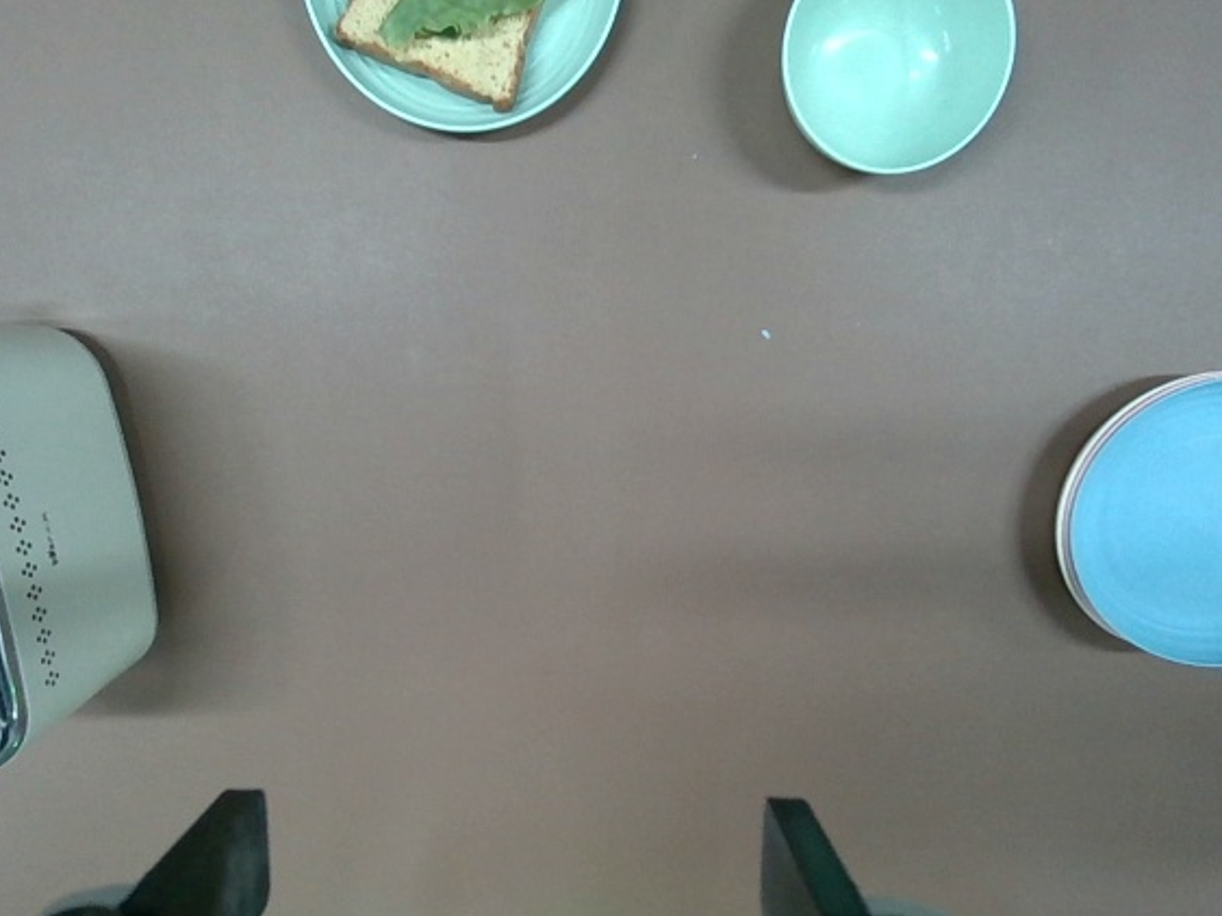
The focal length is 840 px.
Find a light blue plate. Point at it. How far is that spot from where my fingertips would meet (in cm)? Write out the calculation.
Where the fingertips would meet: at (516, 844), depth ≈ 16.4 cm
Light blue plate: at (1157, 504), depth ≈ 58.6 cm
Ahead = object depth - fingertip depth = 58.6 - 16.4 = 42.2 cm
Right of the fingertips ≈ 42.4 cm
Down from the fingertips ≈ -7.7 cm
Total distance = sqrt(ahead^2 + right^2 + down^2) = sqrt(42.2^2 + 42.4^2 + (-7.7)^2) = 60.3 cm
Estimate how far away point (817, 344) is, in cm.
57.8
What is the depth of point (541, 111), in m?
0.545
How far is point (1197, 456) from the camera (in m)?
0.577
